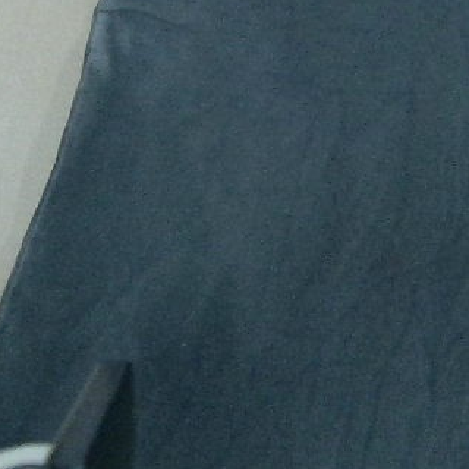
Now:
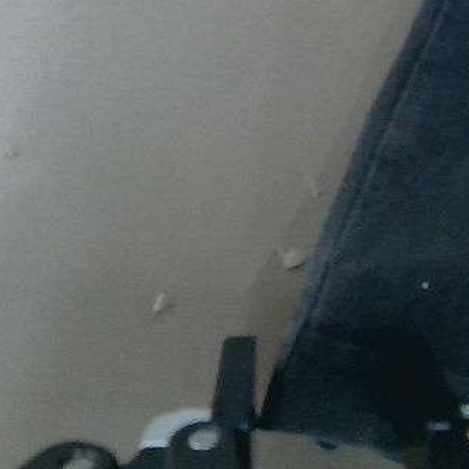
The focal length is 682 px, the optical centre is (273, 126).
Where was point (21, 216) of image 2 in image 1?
out of view
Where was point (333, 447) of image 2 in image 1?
out of view
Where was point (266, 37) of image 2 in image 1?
out of view
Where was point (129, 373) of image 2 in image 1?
out of view
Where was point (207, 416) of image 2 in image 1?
on the gripper
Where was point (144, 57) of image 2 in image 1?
out of view
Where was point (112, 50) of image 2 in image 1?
out of view
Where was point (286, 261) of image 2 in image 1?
out of view
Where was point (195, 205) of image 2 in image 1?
out of view
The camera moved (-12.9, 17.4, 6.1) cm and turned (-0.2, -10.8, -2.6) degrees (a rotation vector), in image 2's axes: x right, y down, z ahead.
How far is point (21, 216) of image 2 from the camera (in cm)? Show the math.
Match in image 1: out of view, so can't triangulate
Depth by eye: about 17.3 cm
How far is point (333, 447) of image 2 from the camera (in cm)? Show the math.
Match in image 1: out of view, so can't triangulate
Depth by eye: about 17.0 cm
